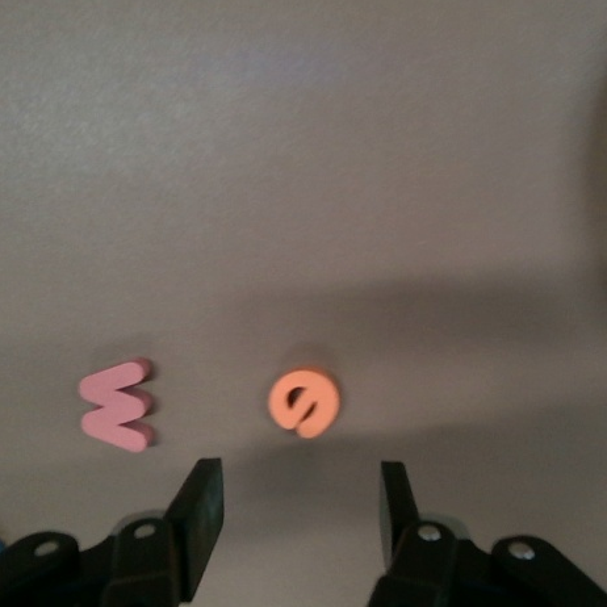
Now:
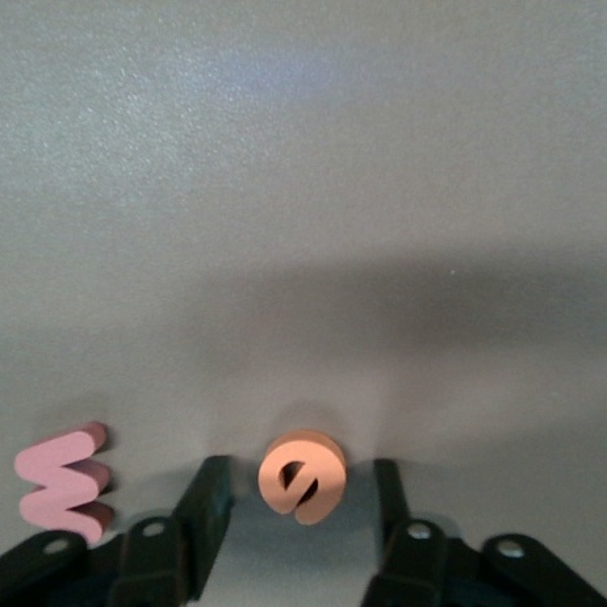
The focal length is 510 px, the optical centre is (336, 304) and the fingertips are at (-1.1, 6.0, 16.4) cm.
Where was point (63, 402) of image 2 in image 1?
[117, 340]
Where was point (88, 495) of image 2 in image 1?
[136, 414]
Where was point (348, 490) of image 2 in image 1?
[340, 414]
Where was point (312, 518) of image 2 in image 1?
[310, 433]
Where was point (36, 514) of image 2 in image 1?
[94, 428]
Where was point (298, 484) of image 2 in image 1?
[300, 405]
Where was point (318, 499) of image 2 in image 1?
[316, 418]
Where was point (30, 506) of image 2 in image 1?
[90, 422]
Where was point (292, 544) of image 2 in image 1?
[294, 461]
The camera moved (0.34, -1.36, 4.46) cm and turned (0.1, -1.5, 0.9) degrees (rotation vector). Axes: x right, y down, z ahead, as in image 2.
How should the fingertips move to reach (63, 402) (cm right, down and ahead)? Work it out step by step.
In image 1: (117, 340)
Lens distortion: small
With the camera's turn undone = (117, 340) rotated by (-0.1, 1.5, -0.9) degrees = (133, 344)
Shift in x = 133 − 63 = 70 px
Pixels from centre = 133 − 336 = -203 px
Depth = (focal length × move right − pixels from centre × move ahead) / shift = (510 × 0.34 − (-203) × 4.46) / 70 = (173.4 − (-905.38)) / 70 = 1078.78 / 70 = 15.4 cm
Right of the camera = (x − centre x) × depth / focal length = (63 − 336) × 15.4 / 510 = -8.2 cm
Down from the camera = (y − centre y) × depth / focal length = (402 − 304) × 15.4 / 510 = 3.0 cm
From the fingertips = (right, down, depth) − fingertips = (-8.2, 3.0, 15.4) − (-1.1, 6.0, 16.4) = (-7.1, -3.0, -1.0) cm
If I closed now, would that point be between the fingertips? no
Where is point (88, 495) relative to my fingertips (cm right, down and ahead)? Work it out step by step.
In image 1: (136, 414)
Lens distortion: small
With the camera's turn undone = (136, 414) rotated by (-0.1, 1.5, -0.9) degrees = (153, 417)
Shift in y = 417 − 495 = -78 px
Pixels from centre = 417 − 304 = 113 px
Depth = (focal length × move down − pixels from centre × move ahead) / shift = (510 × (-1.36) − 113 × 4.46) / (-78) = (-693.6 − 503.98) / (-78) = -1197.58 / (-78) = 15.4 cm
Right of the camera ≈ -7.6 cm
Down from the camera ≈ 5.9 cm
From the fingertips = (right, down, depth) − fingertips = (-7.6, 5.9, 15.4) − (-1.1, 6.0, 16.4) = (-6.5, -0.1, -1.0) cm
If I closed now, would that point be between the fingertips? no
